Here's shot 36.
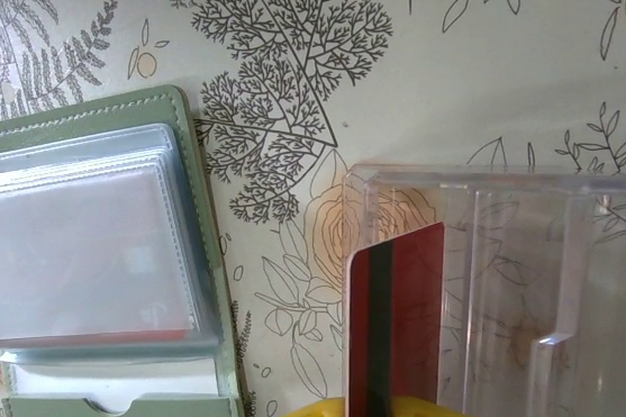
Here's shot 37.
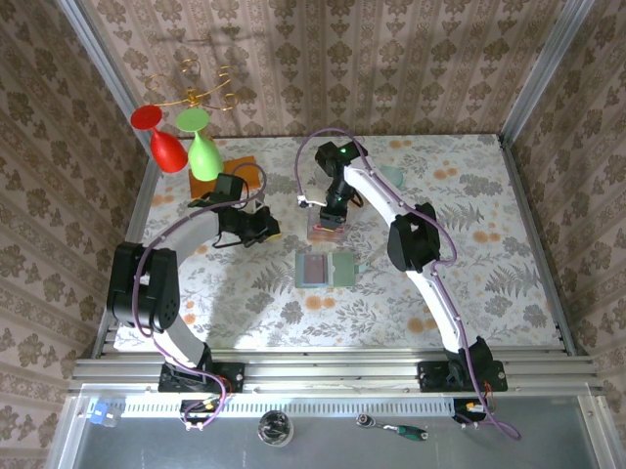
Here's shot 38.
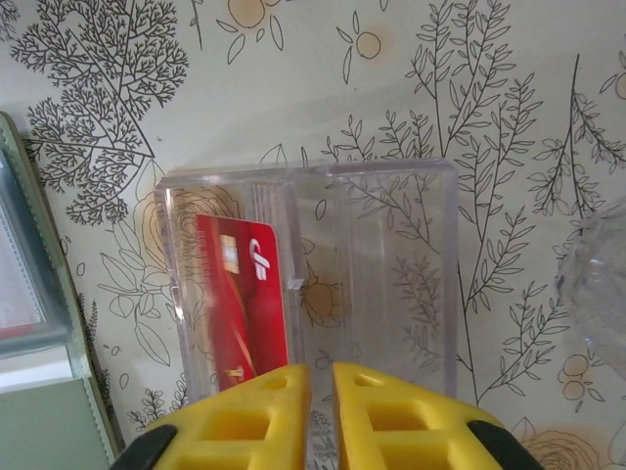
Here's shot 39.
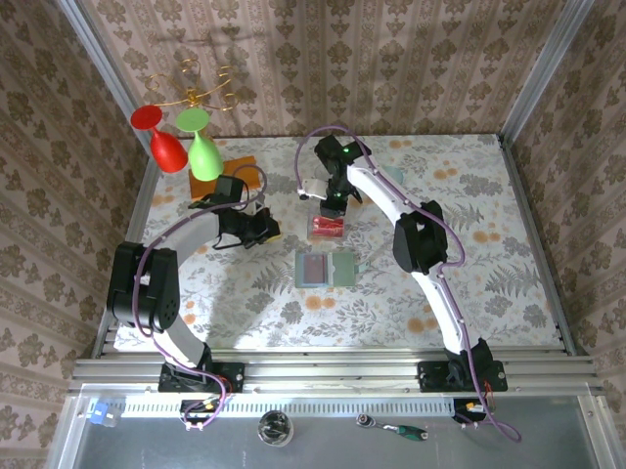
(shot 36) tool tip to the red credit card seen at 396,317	2.2 centimetres
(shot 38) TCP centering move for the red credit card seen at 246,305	2.2 centimetres to the left, 0.4 centimetres up
